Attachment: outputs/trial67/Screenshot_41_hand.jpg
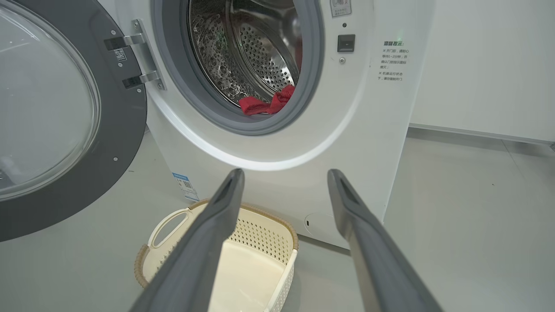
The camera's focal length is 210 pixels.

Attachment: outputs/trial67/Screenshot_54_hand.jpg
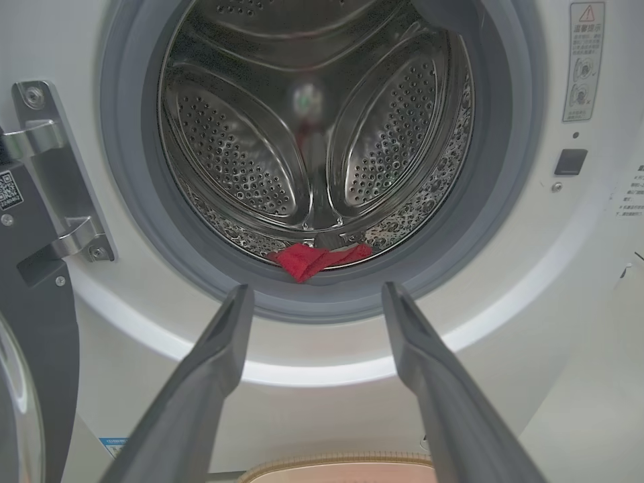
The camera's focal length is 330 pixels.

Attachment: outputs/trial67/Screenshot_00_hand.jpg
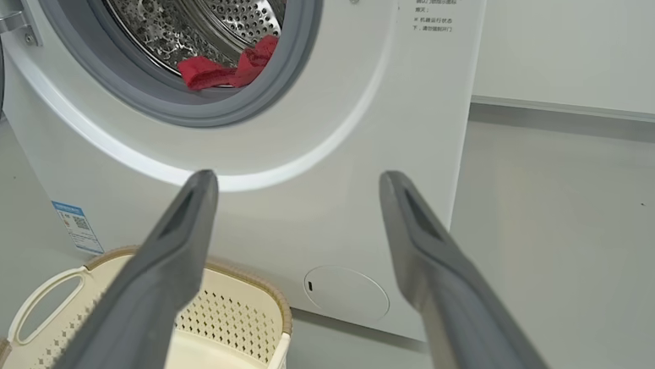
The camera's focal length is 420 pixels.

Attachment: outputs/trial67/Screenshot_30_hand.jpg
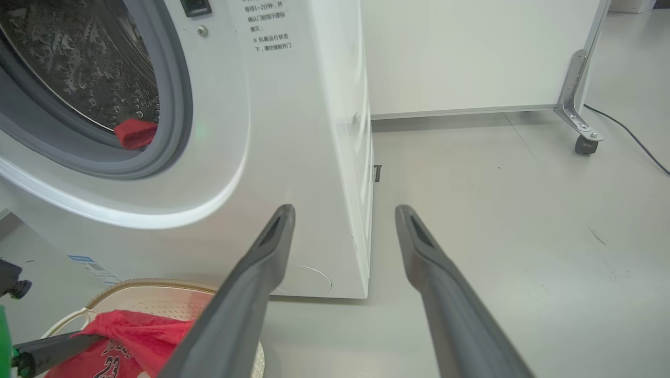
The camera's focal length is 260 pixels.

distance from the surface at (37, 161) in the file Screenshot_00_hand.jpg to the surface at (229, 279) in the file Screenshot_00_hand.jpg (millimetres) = 319
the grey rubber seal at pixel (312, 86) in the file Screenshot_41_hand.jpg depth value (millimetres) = 315
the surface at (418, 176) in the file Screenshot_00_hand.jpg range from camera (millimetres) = 382
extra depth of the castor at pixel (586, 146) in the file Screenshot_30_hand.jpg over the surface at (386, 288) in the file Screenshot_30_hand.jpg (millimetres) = 178
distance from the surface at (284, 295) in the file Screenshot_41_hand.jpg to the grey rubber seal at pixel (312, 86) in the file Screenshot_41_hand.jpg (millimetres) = 354
